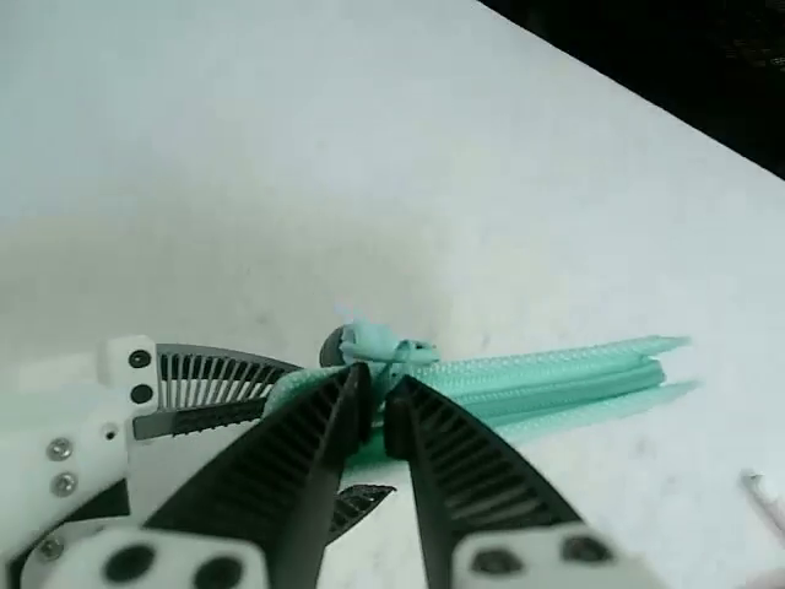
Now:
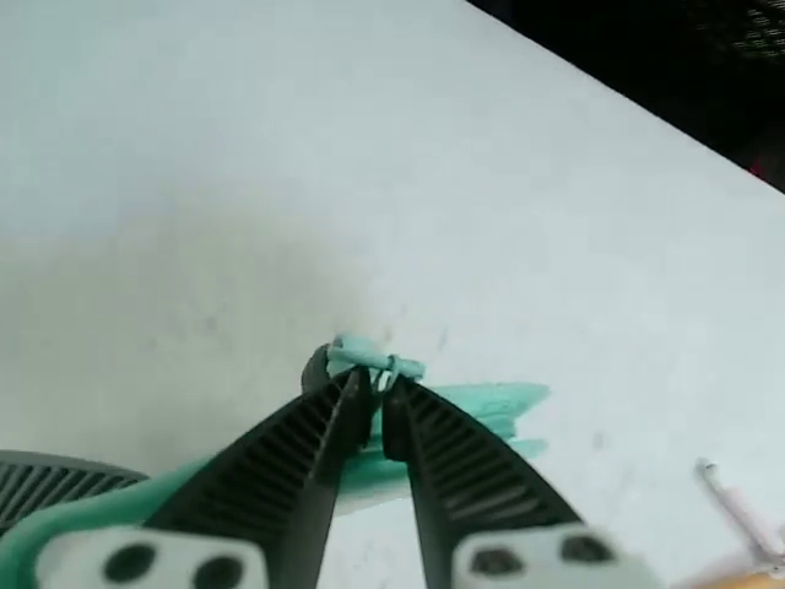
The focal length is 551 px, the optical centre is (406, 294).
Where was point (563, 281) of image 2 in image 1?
[607, 288]
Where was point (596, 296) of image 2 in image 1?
[641, 304]
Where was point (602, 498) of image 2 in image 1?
[645, 506]
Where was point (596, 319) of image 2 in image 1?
[640, 327]
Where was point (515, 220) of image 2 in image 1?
[560, 227]
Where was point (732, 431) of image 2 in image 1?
[778, 444]
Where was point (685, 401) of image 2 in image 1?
[730, 412]
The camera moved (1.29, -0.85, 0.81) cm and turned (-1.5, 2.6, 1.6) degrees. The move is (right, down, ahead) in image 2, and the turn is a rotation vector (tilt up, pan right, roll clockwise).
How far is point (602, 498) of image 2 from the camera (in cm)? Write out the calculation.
Same point in image 1: (645, 506)
Lens distortion: small
With the camera's turn undone = (645, 506) rotated by (1.5, -2.6, -1.6) degrees = (619, 480)
Parallax in y = 480 - 498 = -18 px
Pixels from centre = 480 - 294 = 186 px
Depth = (focal length * move down - pixels from centre * move ahead) / parallax = (551 * (-0.85) - 186 * 0.81) / (-18) = (-468.35 - 150.66) / (-18) = -619.01 / (-18) = 34.4 cm
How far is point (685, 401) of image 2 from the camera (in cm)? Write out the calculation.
Same point in image 1: (730, 412)
Lens distortion: small
With the camera's turn undone = (730, 412) rotated by (1.5, -2.6, -1.6) degrees = (699, 386)
Parallax in y = 386 - 401 = -15 px
Pixels from centre = 386 - 294 = 92 px
Depth = (focal length * move down - pixels from centre * move ahead) / parallax = (551 * (-0.85) - 92 * 0.81) / (-15) = (-468.35 - 74.52) / (-15) = -542.87 / (-15) = 36.2 cm
